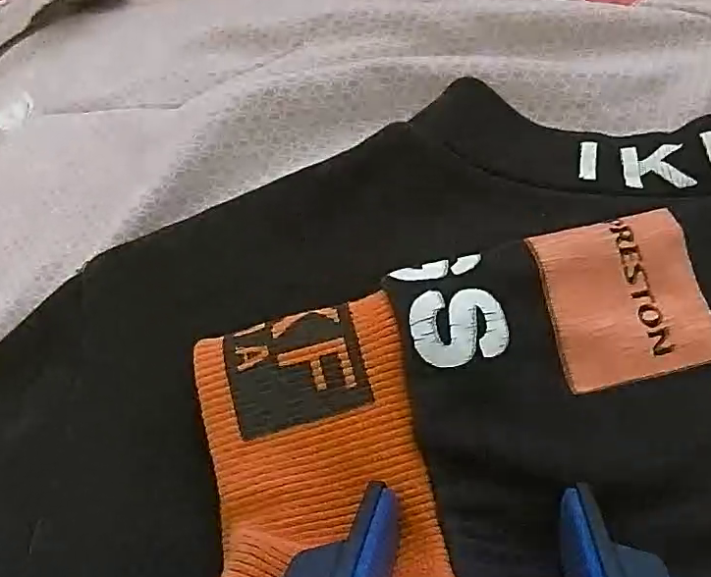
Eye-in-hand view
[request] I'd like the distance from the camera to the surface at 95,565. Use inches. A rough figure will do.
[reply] 4
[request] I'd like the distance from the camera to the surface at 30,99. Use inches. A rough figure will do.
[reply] 12
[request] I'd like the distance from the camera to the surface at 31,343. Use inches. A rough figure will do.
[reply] 6
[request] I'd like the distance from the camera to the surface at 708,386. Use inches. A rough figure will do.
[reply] 4
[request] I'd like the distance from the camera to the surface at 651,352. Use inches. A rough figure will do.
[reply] 5
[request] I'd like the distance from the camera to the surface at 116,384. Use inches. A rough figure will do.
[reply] 6
